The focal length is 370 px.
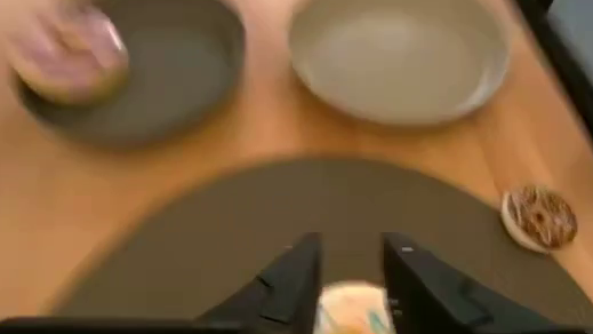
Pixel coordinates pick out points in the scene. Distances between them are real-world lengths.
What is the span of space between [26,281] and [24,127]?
0.442 ft

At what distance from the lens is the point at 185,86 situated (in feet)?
1.08

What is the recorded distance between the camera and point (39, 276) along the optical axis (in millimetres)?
248

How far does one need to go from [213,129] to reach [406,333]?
0.843ft

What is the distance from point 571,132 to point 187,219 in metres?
0.32

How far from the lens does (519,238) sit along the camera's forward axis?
24.4cm

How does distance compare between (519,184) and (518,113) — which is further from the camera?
(518,113)

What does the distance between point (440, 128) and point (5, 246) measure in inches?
13.25

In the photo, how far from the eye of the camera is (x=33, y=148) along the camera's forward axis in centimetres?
30.2

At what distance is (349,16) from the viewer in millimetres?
374

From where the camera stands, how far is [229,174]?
0.28m

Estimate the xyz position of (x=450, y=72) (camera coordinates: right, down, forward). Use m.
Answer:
(0.142, -0.087, 0.338)

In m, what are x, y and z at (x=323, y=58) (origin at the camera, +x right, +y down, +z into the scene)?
(0.026, -0.099, 0.343)

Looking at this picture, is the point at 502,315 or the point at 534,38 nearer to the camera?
the point at 502,315

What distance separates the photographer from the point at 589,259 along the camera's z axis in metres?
0.25

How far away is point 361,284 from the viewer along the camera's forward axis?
0.783 feet

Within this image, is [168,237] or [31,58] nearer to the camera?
[168,237]

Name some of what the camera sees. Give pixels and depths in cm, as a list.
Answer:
- pink donut [69, 54]: 30.9 cm
